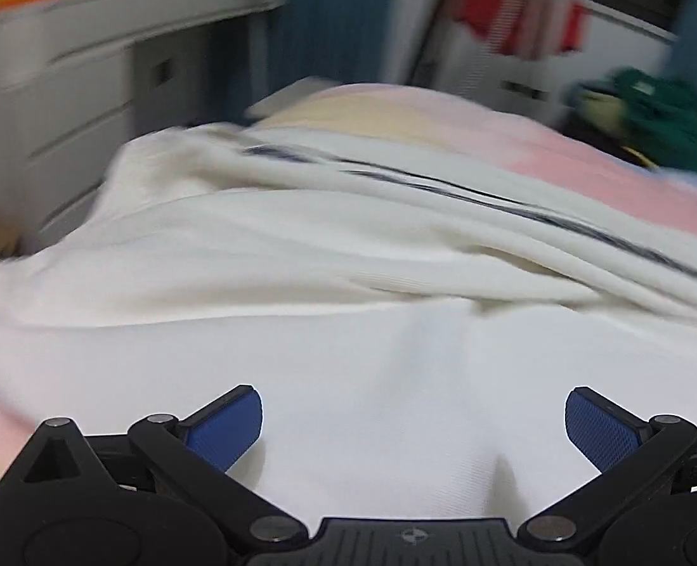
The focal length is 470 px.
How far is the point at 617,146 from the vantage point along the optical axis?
1324 millimetres

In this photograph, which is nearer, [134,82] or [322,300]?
[322,300]

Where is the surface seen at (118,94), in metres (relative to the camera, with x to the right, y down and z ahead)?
(-0.666, -0.522, 1.173)

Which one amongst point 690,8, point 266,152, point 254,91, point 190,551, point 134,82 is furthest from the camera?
point 254,91

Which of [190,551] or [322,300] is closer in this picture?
[190,551]

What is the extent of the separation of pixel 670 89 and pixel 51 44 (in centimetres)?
187.2

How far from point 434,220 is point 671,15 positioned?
1.95m

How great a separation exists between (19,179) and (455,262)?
114.0 cm

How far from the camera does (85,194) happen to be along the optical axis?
119.2 centimetres

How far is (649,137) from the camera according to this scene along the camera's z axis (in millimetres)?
1211

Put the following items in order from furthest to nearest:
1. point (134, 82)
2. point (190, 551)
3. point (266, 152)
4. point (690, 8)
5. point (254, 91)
1. point (254, 91)
2. point (134, 82)
3. point (690, 8)
4. point (266, 152)
5. point (190, 551)

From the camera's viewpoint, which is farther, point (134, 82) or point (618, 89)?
point (134, 82)

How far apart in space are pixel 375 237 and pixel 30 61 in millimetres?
1044

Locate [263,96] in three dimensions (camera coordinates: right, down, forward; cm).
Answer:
(-40.8, -84.8, 206.4)

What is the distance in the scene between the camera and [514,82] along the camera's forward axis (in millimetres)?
1389

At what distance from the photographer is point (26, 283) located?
24.4cm

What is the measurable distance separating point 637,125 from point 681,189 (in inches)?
31.48

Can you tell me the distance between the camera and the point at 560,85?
1690 mm

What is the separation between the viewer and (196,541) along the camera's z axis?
0.06 m

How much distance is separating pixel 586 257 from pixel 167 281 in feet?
1.07

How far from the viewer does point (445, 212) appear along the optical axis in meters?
0.38

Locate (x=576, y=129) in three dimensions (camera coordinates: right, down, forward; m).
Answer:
(0.783, -0.541, 1.476)

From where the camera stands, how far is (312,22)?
72.91 inches
